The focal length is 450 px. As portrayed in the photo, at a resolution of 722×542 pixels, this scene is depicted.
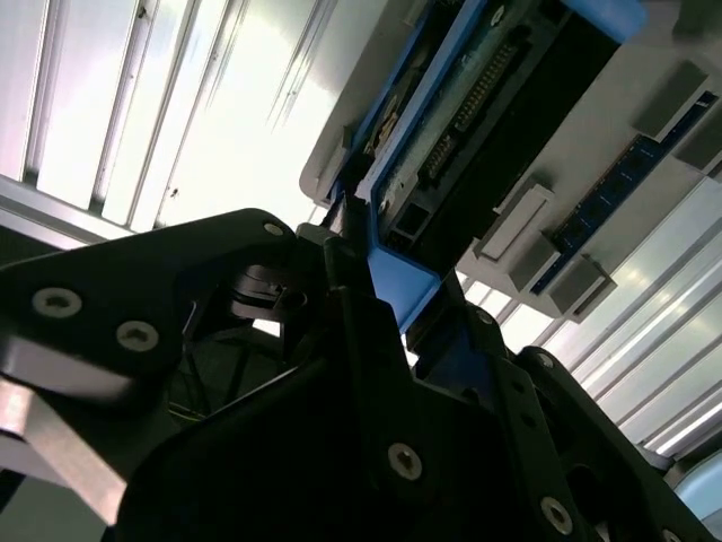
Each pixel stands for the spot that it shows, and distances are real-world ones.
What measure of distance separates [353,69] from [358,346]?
19.4cm

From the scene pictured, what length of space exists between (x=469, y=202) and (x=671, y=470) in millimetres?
431

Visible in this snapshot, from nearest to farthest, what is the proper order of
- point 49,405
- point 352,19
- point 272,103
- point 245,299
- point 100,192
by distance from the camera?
point 49,405 < point 245,299 < point 352,19 < point 272,103 < point 100,192

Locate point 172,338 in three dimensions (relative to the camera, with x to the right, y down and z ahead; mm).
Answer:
(-28, 10, 67)

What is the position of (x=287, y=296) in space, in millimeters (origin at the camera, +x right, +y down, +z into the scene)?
(-17, 7, 109)

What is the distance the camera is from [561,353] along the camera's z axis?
1.121 ft

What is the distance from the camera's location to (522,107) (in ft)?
0.325

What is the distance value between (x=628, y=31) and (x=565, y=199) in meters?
0.198

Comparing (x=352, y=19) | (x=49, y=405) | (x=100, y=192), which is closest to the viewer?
(x=49, y=405)

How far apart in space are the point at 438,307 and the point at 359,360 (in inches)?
2.24

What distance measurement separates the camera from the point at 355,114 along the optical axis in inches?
9.64

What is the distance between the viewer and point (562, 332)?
13.04 inches

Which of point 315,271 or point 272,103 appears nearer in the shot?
point 315,271

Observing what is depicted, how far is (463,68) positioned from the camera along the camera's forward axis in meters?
0.107

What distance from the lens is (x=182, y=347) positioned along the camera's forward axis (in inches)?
2.64

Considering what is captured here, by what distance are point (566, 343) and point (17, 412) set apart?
345 millimetres

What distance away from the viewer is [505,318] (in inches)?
12.81

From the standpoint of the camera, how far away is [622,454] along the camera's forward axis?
0.092 meters

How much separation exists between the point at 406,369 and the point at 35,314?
5.8cm

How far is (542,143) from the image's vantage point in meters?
0.103

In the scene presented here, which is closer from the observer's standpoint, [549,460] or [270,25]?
[549,460]

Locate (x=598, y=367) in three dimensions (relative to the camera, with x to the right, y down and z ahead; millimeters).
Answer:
(188, 77, 348)
